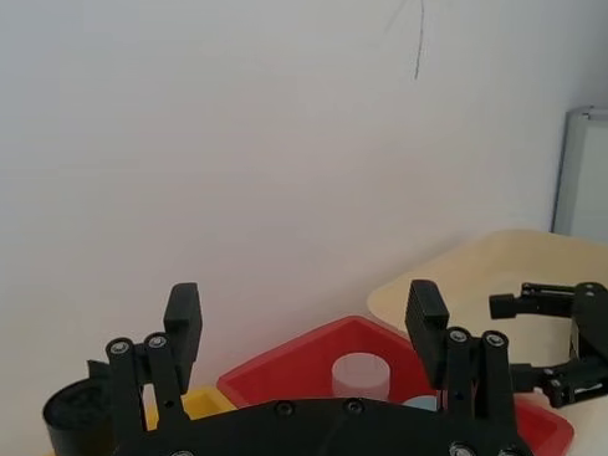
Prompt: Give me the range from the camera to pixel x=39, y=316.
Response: Around 0.408 metres.

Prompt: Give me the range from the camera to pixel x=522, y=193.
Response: Around 0.864 metres.

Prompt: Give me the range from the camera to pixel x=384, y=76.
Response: Around 0.599 metres.

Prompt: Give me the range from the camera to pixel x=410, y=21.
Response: Around 0.607 metres.

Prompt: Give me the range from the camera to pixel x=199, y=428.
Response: Around 0.107 metres.

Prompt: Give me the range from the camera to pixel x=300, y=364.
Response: Around 0.488 metres.

